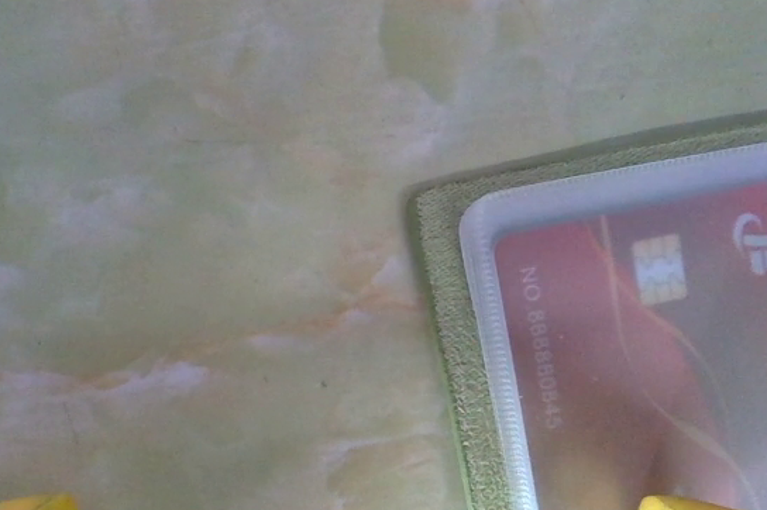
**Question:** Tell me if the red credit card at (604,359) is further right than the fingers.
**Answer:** yep

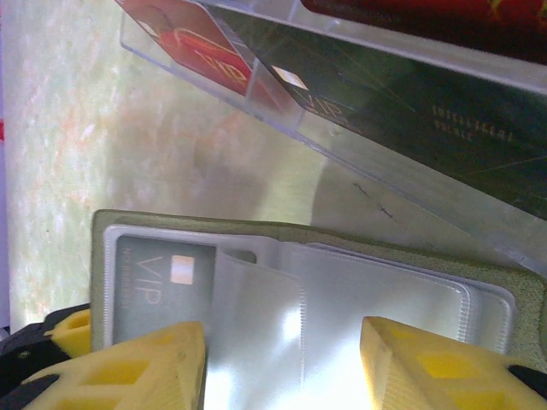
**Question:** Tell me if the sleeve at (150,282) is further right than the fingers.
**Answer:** nope

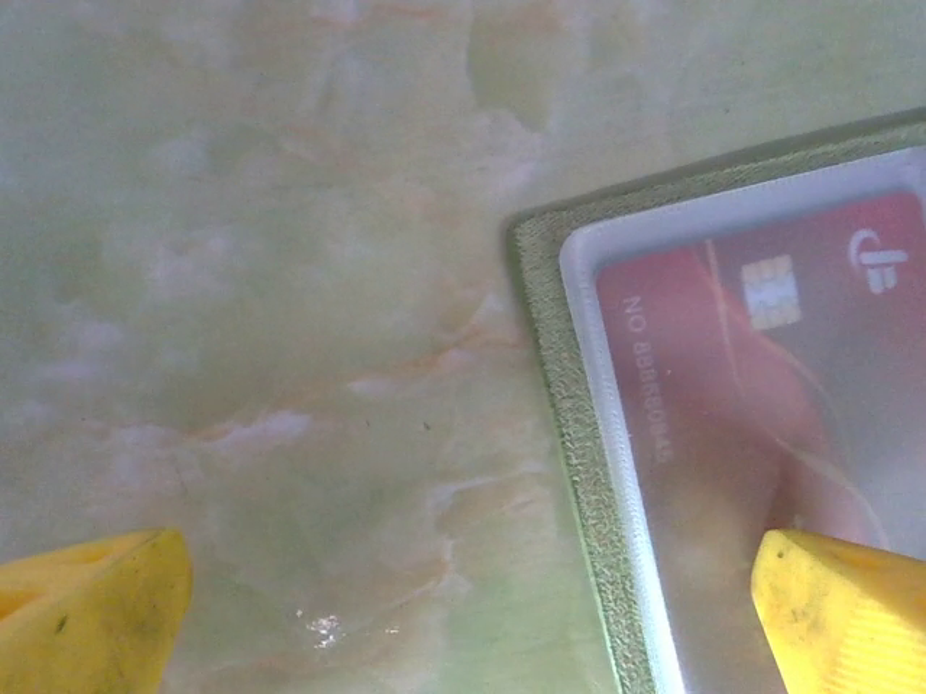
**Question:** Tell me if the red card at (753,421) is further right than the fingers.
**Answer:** yep

